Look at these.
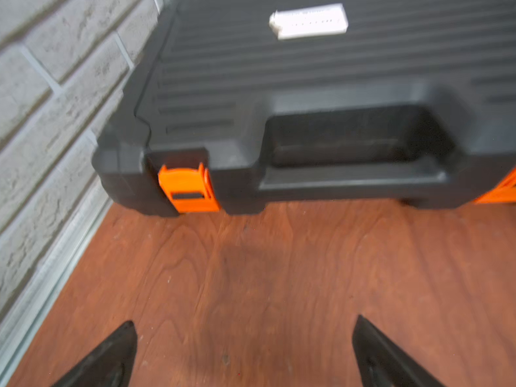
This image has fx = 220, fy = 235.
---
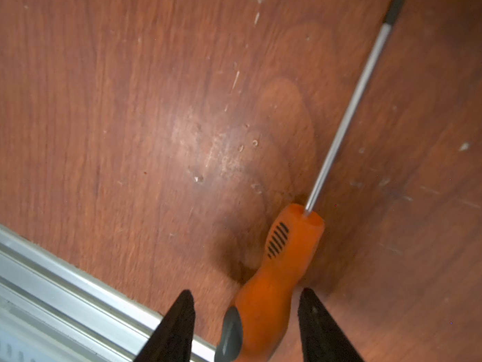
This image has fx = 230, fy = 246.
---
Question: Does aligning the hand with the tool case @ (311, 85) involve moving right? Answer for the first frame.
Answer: yes

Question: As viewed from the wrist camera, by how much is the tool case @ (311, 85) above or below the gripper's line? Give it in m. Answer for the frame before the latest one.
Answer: up 0.087

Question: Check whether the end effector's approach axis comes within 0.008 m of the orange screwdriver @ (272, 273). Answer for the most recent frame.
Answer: no

